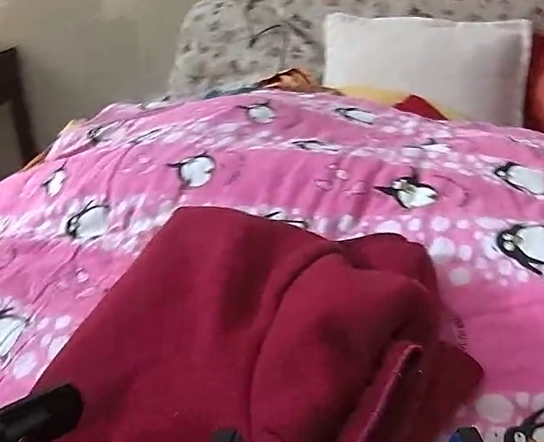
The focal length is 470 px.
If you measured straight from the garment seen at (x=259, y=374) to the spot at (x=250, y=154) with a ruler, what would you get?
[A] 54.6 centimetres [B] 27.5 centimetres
B
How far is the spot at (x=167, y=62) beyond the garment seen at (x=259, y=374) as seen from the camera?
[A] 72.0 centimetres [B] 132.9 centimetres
B
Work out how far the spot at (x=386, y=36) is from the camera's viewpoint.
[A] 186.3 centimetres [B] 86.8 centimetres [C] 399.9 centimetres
B
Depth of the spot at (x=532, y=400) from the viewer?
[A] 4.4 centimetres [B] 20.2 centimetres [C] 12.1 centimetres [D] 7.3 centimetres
B
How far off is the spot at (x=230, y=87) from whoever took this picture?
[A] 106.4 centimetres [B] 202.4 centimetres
A
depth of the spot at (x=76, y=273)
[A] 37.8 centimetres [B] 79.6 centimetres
A
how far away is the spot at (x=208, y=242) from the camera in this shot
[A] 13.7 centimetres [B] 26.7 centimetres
B
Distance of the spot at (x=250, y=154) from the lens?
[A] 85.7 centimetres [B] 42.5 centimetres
B
